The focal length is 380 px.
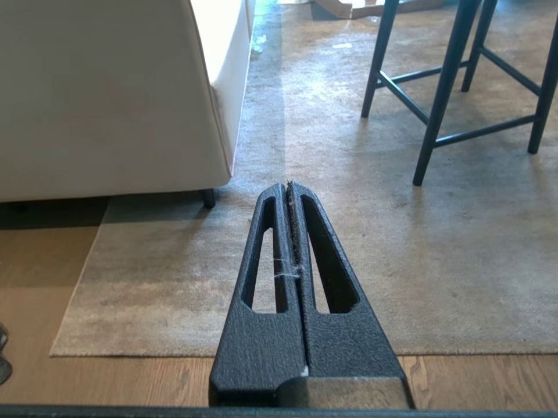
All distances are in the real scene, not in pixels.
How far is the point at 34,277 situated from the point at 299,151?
88.8 cm

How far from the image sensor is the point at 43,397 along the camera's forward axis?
769 mm

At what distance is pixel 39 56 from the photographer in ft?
2.276

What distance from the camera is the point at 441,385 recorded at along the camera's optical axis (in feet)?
2.510

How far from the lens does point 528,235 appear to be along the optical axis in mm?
987

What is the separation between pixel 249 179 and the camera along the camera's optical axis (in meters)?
1.194

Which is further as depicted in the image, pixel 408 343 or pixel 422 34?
pixel 422 34

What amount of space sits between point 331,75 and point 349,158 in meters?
0.511

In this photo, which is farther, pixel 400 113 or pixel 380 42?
pixel 400 113

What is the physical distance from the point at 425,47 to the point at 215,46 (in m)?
1.113

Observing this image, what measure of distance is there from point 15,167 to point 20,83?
0.892 feet

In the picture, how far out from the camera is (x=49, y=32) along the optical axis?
66.0 cm

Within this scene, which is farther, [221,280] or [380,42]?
[380,42]

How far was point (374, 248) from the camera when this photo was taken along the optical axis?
98.6 centimetres

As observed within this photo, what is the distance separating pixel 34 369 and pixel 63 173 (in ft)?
1.575

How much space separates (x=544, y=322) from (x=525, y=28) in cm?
142.2

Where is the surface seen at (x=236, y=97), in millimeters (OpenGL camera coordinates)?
(-125, 327, -1093)

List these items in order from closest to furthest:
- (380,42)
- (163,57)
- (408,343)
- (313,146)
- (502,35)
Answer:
(163,57)
(408,343)
(380,42)
(313,146)
(502,35)

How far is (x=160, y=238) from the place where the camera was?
1.058 metres

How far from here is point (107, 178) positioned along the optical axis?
3.105 ft

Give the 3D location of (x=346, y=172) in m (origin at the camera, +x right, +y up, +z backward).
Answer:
(0.206, 0.112, -1.179)

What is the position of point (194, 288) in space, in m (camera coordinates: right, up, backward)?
(-0.218, -0.204, -0.944)

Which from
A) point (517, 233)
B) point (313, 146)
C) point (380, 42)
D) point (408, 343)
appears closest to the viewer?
point (408, 343)
